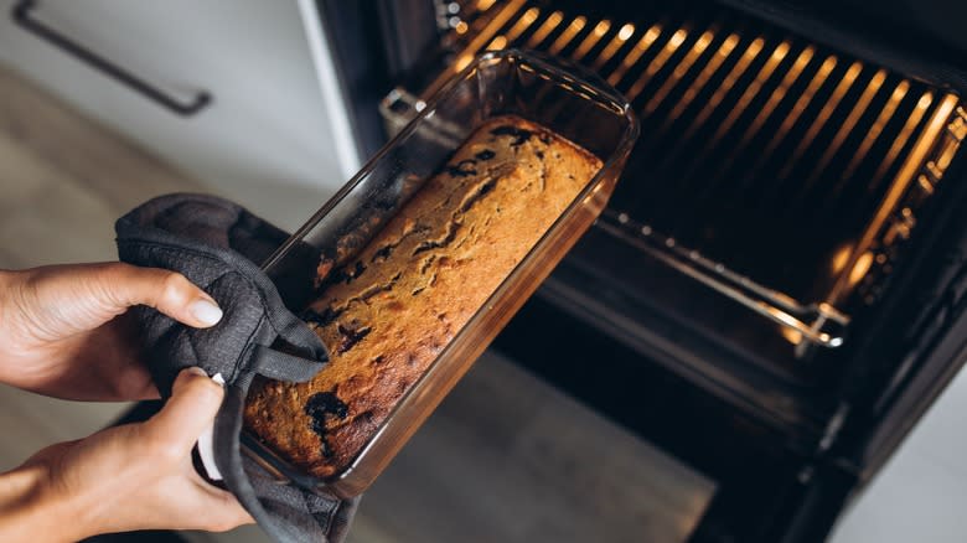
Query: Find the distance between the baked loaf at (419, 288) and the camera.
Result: 0.59 m
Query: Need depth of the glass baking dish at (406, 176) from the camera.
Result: 0.64 m
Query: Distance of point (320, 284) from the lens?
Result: 0.62 m
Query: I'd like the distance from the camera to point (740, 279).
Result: 0.74 m
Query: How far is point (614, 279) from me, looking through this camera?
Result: 0.80 m
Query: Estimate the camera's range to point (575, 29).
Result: 0.83 m
